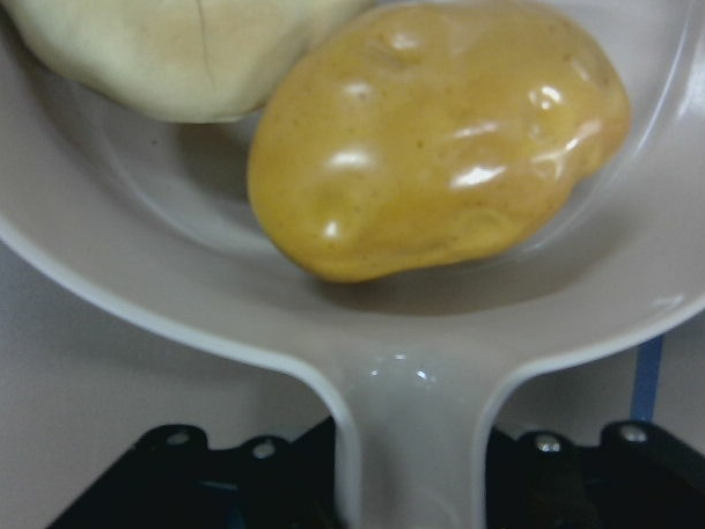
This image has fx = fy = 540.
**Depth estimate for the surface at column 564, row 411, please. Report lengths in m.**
0.207

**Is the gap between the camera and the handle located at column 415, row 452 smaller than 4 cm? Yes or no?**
No

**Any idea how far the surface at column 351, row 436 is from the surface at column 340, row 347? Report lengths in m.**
0.022

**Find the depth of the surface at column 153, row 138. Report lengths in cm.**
15.8

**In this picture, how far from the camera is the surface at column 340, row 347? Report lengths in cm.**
11.5

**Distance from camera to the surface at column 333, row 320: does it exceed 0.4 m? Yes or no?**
No

